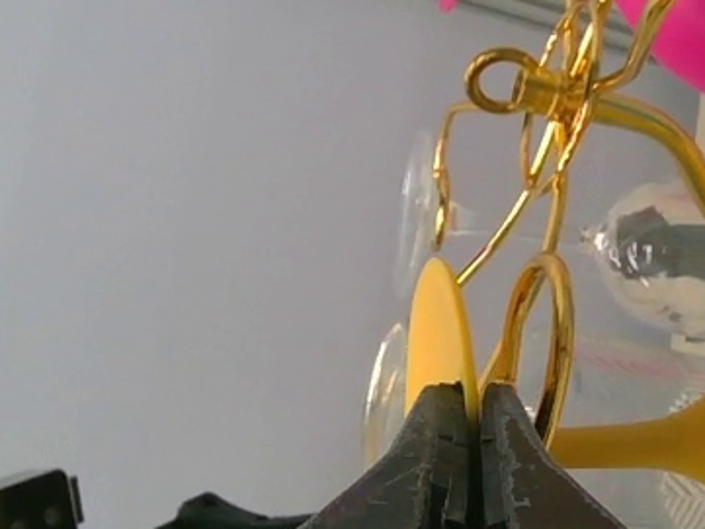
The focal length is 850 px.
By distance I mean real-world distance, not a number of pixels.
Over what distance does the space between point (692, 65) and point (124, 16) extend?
58.4cm

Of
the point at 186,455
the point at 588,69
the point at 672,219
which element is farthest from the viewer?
the point at 186,455

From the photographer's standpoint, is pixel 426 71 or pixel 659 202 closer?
pixel 659 202

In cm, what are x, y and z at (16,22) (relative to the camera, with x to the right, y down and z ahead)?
(-27.6, -20.3, 76.8)

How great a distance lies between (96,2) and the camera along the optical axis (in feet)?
2.554

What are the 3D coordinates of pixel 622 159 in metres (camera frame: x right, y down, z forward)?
(0.275, -0.108, 0.831)

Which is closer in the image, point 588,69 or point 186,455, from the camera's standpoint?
point 588,69

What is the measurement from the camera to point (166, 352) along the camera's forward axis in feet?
2.468

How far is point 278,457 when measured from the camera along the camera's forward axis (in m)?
0.753

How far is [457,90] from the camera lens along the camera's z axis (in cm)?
81.6

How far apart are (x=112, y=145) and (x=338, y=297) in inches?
9.13

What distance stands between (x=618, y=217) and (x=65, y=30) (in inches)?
22.78

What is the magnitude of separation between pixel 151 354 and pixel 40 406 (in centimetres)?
9.4

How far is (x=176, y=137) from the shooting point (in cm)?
77.4

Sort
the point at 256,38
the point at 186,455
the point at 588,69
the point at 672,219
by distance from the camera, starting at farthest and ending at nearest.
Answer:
the point at 256,38, the point at 186,455, the point at 672,219, the point at 588,69

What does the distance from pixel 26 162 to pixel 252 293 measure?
0.213m

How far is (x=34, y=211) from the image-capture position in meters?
0.753

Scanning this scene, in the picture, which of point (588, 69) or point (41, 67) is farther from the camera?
point (41, 67)

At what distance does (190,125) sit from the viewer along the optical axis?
2.550ft

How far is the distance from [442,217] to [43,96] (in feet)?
1.786

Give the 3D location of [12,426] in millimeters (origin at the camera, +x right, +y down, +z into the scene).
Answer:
(-269, 131, 731)

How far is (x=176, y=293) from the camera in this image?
0.759 m

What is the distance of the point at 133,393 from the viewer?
2.444 feet
